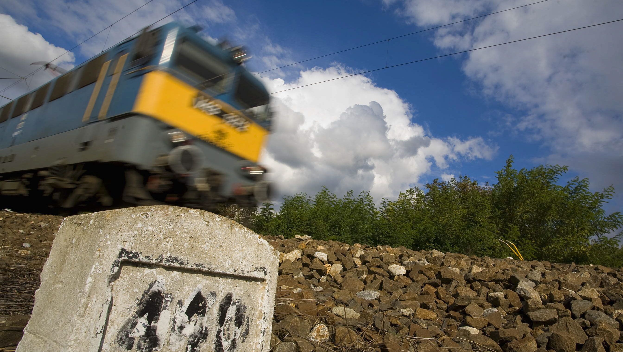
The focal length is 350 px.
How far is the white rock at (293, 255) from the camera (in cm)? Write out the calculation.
Opposite edges: (282, 260), (302, 252)
Physical span ≈ 35.5 cm
Span in the image = √((302 − 282)² + (260 − 252)²) = 22 px
Depth = focal length × physical span / span in the image = 350 × 35.5 / 22 = 564.8 cm
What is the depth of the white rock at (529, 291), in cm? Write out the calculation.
Opposite edges: (517, 284), (541, 302)
Physical span ≈ 38.2 cm
Span in the image = √((541 − 517)² + (302 − 284)²) = 30 px
Depth = focal length × physical span / span in the image = 350 × 38.2 / 30 = 445.7 cm
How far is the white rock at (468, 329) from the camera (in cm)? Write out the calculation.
Opposite edges: (457, 327), (479, 333)
Physical span ≈ 24.0 cm
Span in the image = √((479 − 457)² + (333 − 327)²) = 23 px
Depth = focal length × physical span / span in the image = 350 × 24.0 / 23 = 365.2 cm
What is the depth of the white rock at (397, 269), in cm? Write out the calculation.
Opposite edges: (388, 269), (405, 269)
Physical span ≈ 26.6 cm
Span in the image = 405 − 388 = 17 px
Depth = focal length × physical span / span in the image = 350 × 26.6 / 17 = 547.6 cm
